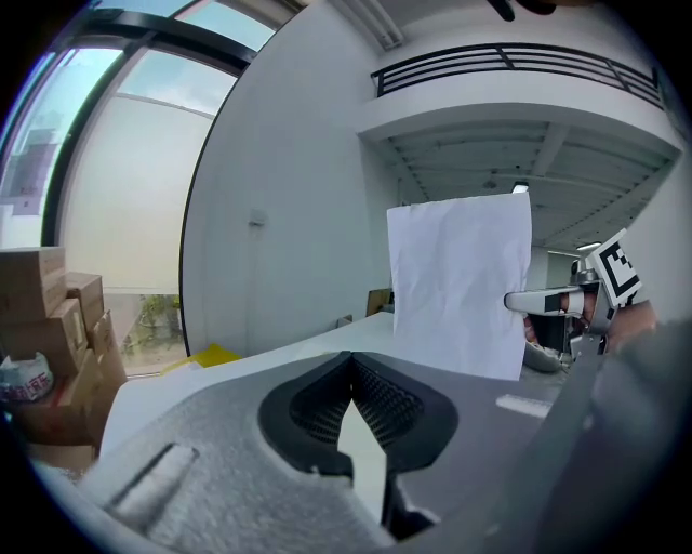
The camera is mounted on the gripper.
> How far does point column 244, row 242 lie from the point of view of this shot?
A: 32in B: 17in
A
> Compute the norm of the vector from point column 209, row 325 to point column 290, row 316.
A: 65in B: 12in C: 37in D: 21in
D
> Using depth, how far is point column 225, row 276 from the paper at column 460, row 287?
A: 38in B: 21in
A
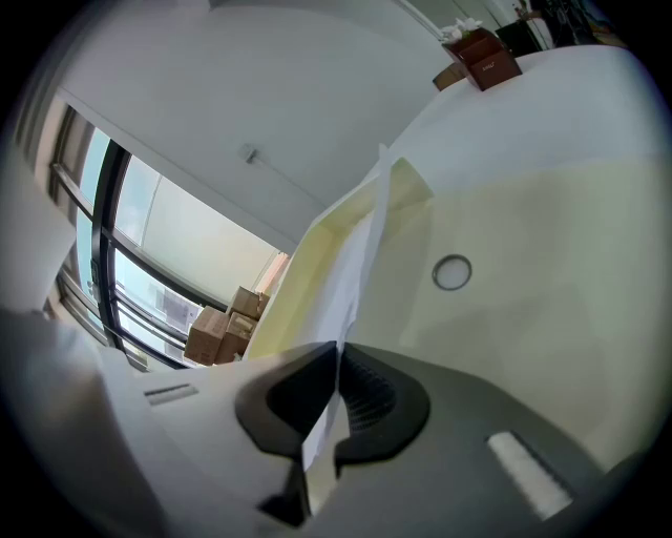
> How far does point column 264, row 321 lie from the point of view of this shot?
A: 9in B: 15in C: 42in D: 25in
A
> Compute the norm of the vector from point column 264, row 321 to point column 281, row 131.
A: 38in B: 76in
A
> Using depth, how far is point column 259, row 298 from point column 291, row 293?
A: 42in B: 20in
A
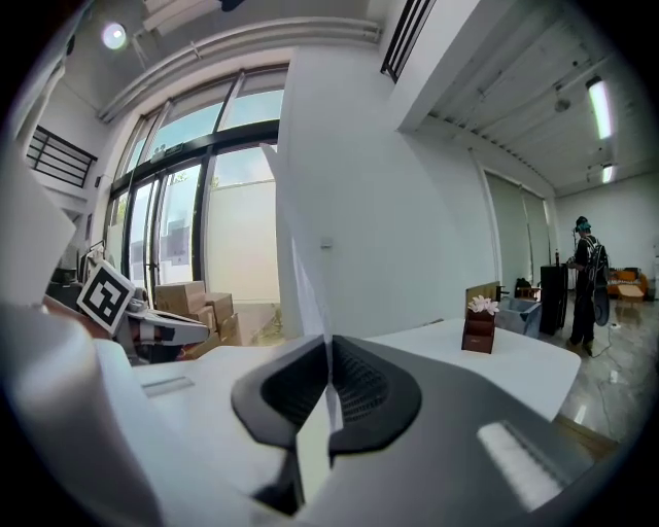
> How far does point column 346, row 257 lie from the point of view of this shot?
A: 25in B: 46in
B
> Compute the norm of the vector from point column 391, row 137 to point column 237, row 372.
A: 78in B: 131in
A
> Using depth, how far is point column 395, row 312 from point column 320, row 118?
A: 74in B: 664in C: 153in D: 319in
A
